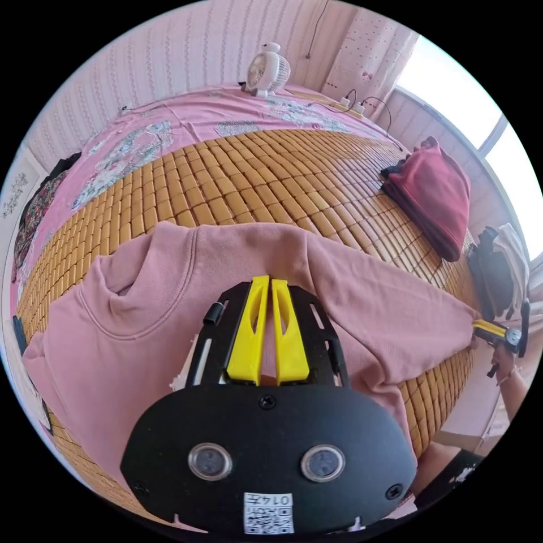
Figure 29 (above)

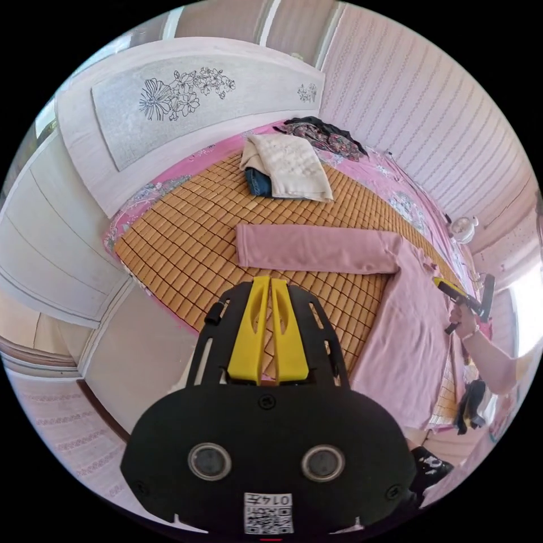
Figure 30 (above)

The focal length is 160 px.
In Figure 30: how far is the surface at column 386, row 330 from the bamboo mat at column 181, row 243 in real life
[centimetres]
62.7 cm
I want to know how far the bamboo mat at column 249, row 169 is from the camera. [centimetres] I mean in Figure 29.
26.1 cm
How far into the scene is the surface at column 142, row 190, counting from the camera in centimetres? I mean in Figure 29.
22.1 cm
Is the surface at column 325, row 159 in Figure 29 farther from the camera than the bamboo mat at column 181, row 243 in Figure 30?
No
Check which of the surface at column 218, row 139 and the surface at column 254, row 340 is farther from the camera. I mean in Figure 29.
The surface at column 218, row 139
